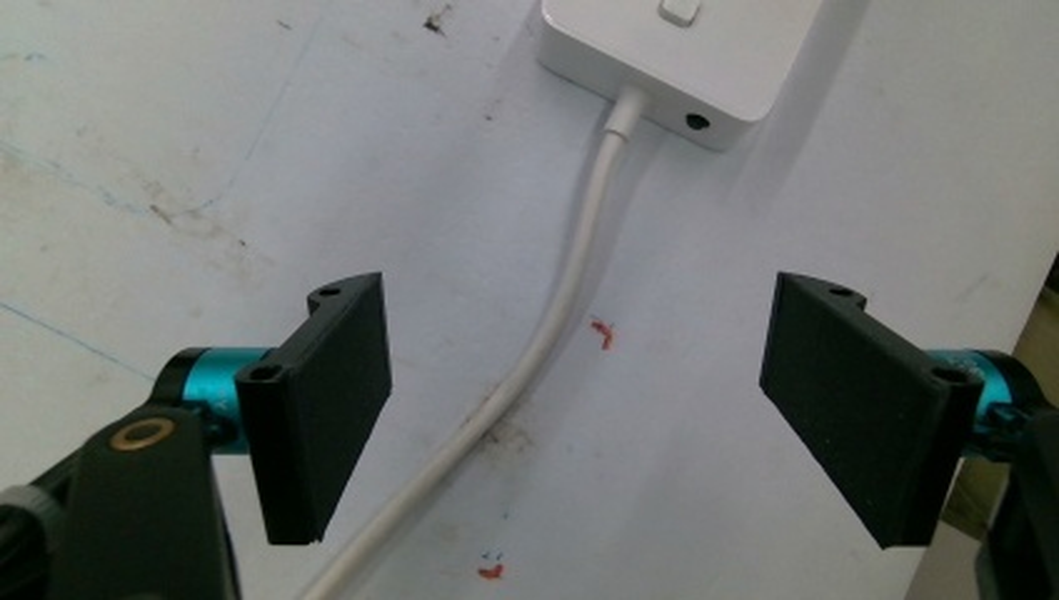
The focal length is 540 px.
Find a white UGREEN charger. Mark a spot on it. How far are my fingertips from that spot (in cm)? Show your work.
Where the fingertips would meet: pixel (576, 336), depth ≈ 11.4 cm
White UGREEN charger: pixel (703, 53), depth ≈ 18.2 cm
Forward = object depth - fingertip depth = 18.2 - 11.4 = 6.8 cm
Right of the fingertips ≈ 4.9 cm
Down from the fingertips ≈ -9.0 cm
Straight-line distance = √(forward² + right² + down²) = √(6.8² + 4.9² + (-9.0)²) = 12.3 cm
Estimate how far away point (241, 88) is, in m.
0.207
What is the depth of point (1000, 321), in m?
0.208
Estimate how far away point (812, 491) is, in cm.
20.2
